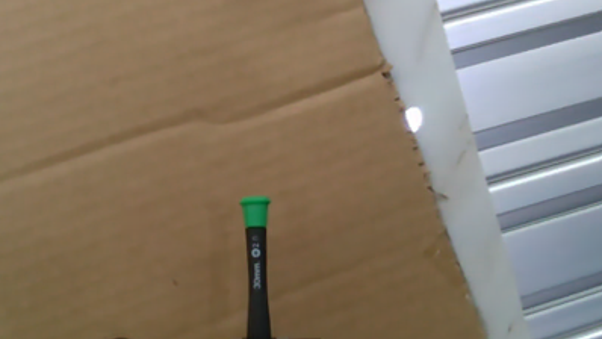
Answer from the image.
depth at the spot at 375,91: 31 cm
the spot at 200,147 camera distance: 29 cm
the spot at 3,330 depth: 28 cm
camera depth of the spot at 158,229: 29 cm
